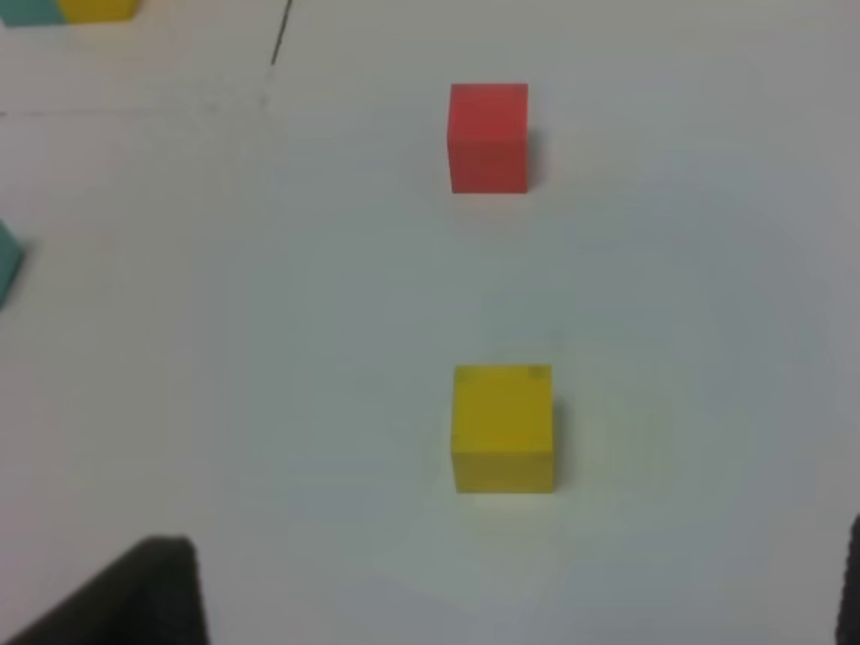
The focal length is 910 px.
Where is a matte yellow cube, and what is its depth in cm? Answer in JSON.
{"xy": [502, 428], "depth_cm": 35.3}
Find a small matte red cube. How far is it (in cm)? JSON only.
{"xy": [488, 113], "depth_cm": 45.6}
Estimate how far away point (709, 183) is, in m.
0.48
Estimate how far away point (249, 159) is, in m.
0.50
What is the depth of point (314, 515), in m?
0.38
